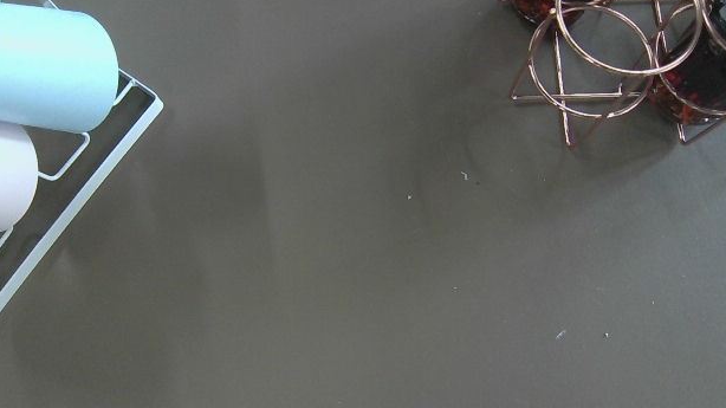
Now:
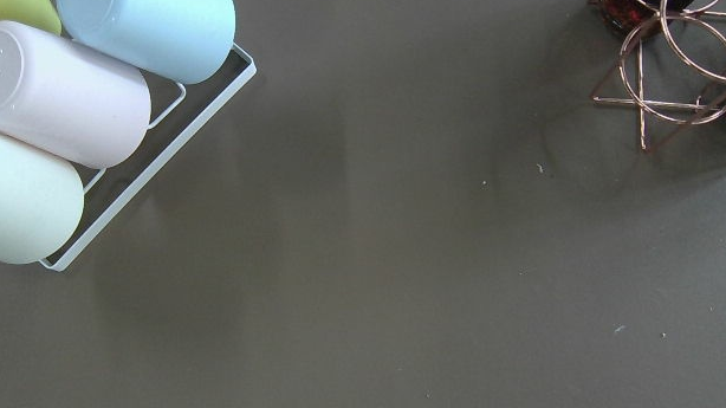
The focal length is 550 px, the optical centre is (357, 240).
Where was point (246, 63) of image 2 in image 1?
[151, 98]
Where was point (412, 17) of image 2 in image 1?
[320, 32]
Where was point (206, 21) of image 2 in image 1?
[79, 71]
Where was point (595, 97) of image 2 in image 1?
[513, 96]
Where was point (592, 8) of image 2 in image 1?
[504, 4]
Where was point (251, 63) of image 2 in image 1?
[156, 98]
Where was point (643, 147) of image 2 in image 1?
[568, 142]
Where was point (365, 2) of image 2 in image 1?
[271, 22]
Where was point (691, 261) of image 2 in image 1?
[627, 255]
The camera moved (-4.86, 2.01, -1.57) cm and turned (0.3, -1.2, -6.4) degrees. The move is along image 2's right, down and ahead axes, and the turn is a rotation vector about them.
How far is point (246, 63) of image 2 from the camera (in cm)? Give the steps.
Match in image 1: (151, 98)
Lens distortion: small
With the camera's turn undone = (151, 98) rotated by (-0.3, 1.2, 6.4) degrees = (181, 81)
Parallax in x = 181 - 246 = -65 px
Pixels from centre = 181 - 357 = -176 px
Depth = (focal length · move right - pixels from centre · move ahead) / parallax = (550 · (-4.86) - (-176) · (-1.57)) / (-65) = (-2673 - 276.32) / (-65) = -2949.32 / (-65) = 45.4 cm
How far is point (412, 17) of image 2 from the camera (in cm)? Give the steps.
Match in image 1: (320, 32)
Lens distortion: small
With the camera's turn undone = (320, 32) rotated by (-0.3, 1.2, 6.4) degrees = (355, 33)
Parallax in x = 355 - 412 = -57 px
Pixels from centre = 355 - 357 = -2 px
Depth = (focal length · move right - pixels from centre · move ahead) / parallax = (550 · (-4.86) - (-2) · (-1.57)) / (-57) = (-2673 - 3.14) / (-57) = -2676.14 / (-57) = 46.9 cm
